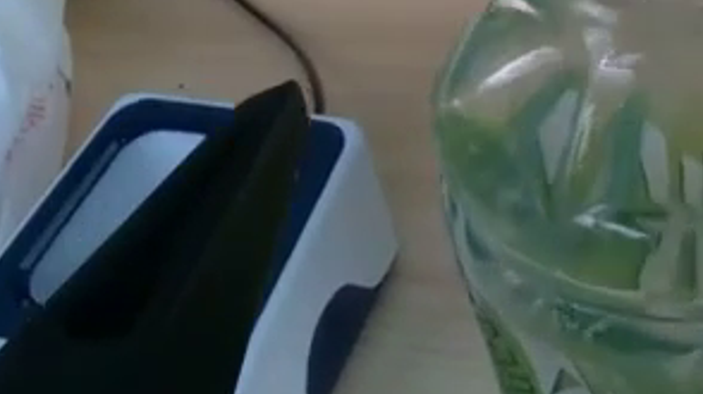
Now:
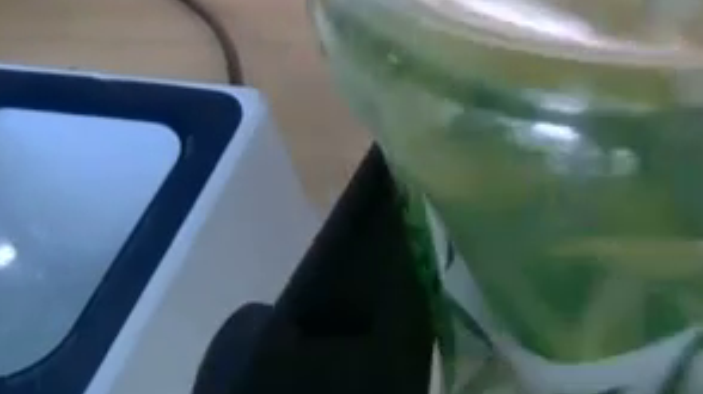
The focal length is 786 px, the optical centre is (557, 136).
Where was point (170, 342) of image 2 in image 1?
[297, 314]
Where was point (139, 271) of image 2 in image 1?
[276, 261]
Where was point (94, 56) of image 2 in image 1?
[196, 74]
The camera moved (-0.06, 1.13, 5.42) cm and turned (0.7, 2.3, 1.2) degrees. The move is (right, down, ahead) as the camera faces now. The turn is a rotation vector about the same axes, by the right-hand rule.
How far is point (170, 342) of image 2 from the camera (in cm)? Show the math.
Same point in image 1: (297, 314)
Lens distortion: small
Corrected for the turn = (297, 314) rotated by (-0.7, -2.3, -1.2) degrees = (265, 333)
Disparity in x = 265 - 170 = 95 px
Pixels from centre = 265 - 557 = -292 px
Depth = (focal length × move right - pixels from centre × move ahead) / disparity = (786 × (-0.06) - (-292) × 5.42) / 95 = (-47.16 - (-1582.64)) / 95 = 1535.48 / 95 = 16.2 cm
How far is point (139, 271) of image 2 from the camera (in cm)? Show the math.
Same point in image 1: (276, 261)
Lens distortion: small
Corrected for the turn = (276, 261) rotated by (-0.7, -2.3, -1.2) degrees = (242, 279)
Disparity in x = 242 - 139 = 103 px
Pixels from centre = 242 - 557 = -315 px
Depth = (focal length × move right - pixels from centre × move ahead) / disparity = (786 × (-0.06) - (-315) × 5.42) / 103 = (-47.16 - (-1707.3)) / 103 = 1660.14 / 103 = 16.1 cm
